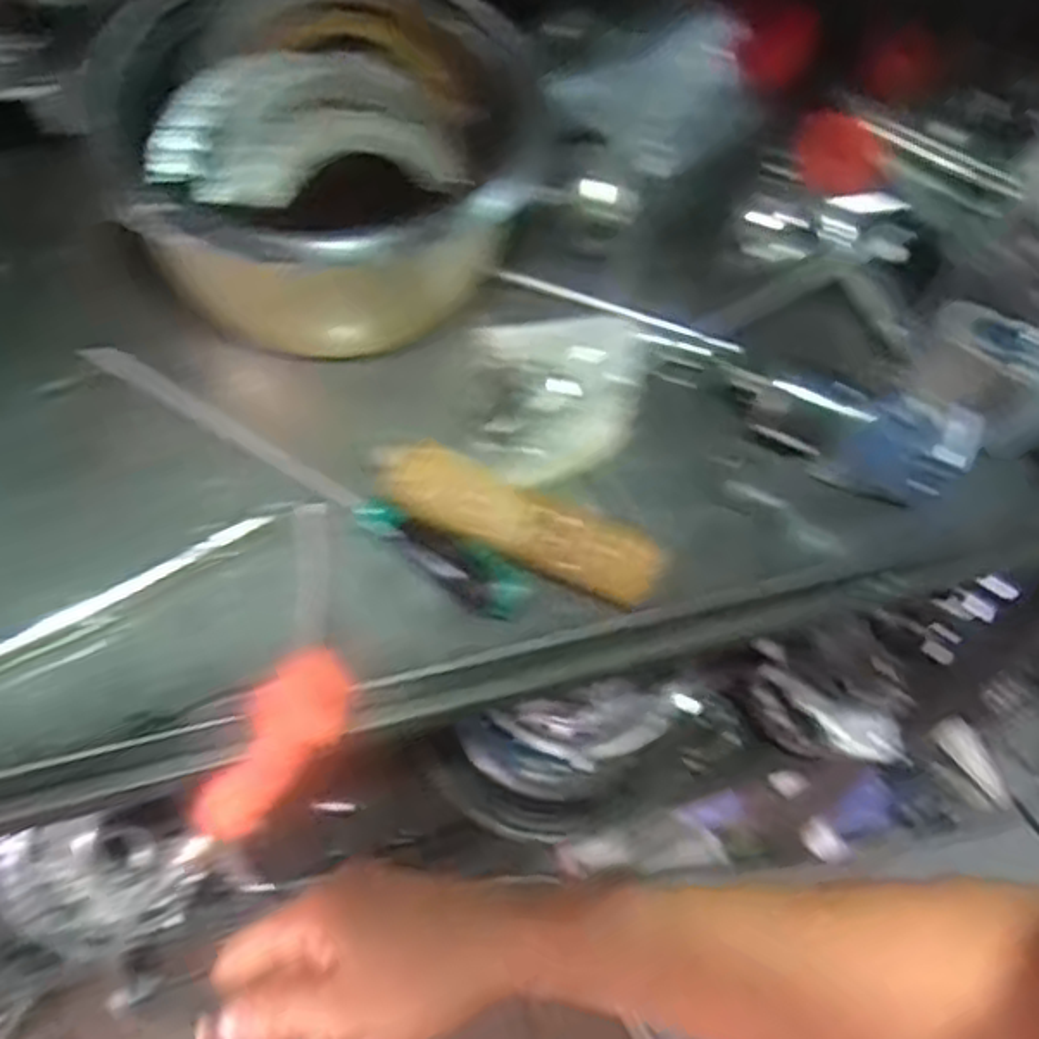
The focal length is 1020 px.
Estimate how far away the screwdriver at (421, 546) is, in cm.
65.2
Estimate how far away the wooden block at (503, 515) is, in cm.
63.6
